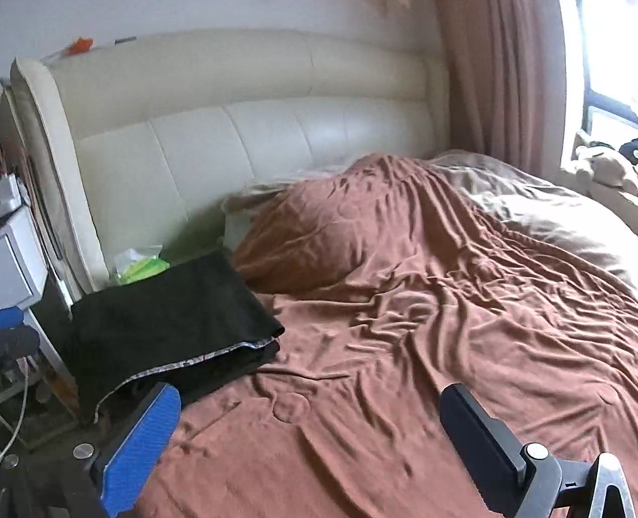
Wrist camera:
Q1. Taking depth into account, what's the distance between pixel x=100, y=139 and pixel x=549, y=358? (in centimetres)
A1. 100.8 centimetres.

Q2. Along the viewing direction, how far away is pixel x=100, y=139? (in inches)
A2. 22.8 inches.

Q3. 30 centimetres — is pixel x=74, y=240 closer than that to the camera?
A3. No.

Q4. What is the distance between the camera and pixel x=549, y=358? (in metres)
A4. 0.413 metres.

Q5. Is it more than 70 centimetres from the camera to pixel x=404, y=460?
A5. No.

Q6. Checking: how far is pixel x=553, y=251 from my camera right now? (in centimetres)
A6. 64.3 centimetres.

